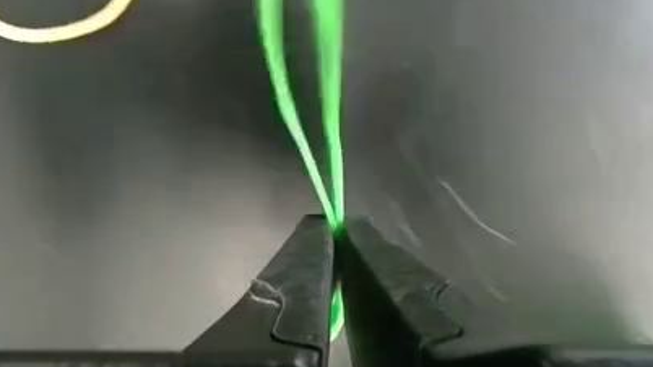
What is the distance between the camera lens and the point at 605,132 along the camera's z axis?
0.450ft

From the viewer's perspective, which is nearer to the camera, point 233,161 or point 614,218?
point 233,161

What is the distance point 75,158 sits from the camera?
0.115 metres

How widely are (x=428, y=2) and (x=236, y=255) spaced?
0.245 ft

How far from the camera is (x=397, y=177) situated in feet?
0.429

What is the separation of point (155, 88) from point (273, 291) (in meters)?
0.063

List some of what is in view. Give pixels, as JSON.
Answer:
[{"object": "green rubber band", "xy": [312, 57]}]

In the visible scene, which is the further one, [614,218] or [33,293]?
[614,218]

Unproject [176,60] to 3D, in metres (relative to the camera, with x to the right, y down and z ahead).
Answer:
(-0.033, -0.027, 0.113)

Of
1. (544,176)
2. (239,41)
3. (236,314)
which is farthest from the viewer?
(544,176)

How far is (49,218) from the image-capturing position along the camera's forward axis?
0.118 meters

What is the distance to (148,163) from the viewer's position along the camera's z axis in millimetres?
119

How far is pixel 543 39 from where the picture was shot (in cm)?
12.7

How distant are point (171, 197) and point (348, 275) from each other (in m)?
0.052

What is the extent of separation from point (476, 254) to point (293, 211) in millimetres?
50

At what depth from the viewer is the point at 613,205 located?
14.4cm

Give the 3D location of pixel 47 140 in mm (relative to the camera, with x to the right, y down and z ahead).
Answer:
(-62, -10, 113)

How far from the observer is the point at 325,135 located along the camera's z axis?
12.4 centimetres
